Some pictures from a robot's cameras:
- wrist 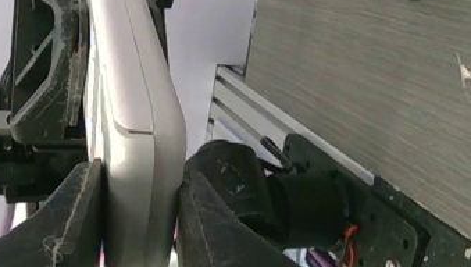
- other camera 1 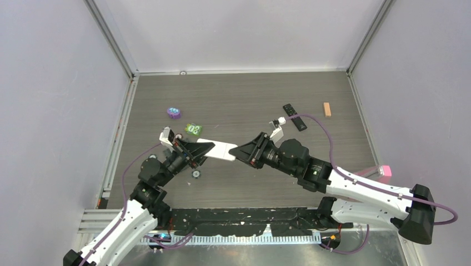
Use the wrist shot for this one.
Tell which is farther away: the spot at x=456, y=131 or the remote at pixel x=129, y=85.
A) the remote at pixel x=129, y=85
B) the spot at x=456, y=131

B

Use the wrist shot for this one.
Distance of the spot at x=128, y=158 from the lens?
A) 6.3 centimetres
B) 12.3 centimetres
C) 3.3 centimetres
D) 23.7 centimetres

B

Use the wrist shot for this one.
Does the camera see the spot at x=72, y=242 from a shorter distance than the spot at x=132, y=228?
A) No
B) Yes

B

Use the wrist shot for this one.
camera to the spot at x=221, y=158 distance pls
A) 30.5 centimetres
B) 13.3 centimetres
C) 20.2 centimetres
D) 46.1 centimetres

D

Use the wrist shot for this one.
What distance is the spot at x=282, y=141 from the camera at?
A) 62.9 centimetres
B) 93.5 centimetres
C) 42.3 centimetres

A

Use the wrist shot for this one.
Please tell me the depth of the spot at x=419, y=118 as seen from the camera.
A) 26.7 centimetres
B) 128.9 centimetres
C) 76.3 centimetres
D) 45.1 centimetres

D

